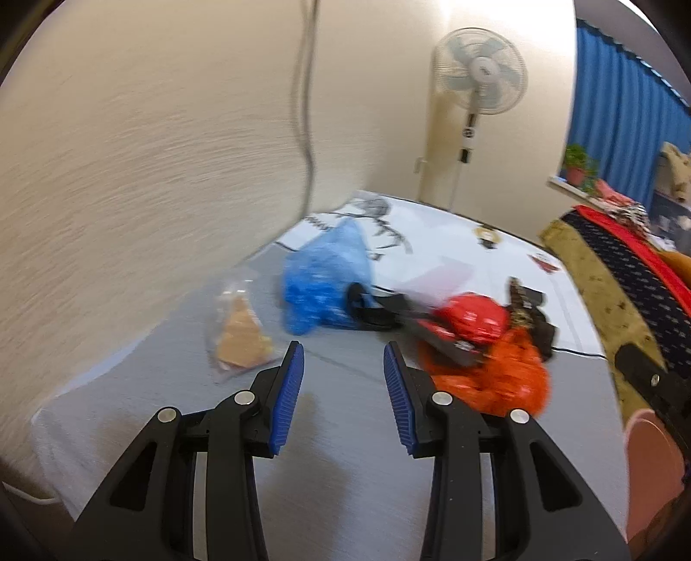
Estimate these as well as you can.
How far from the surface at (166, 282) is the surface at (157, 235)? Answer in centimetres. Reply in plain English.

Approximately 4.5 cm.

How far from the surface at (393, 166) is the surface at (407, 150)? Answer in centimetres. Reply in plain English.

Approximately 17.1 cm.

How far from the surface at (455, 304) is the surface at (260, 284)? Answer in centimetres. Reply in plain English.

Approximately 19.6 cm.

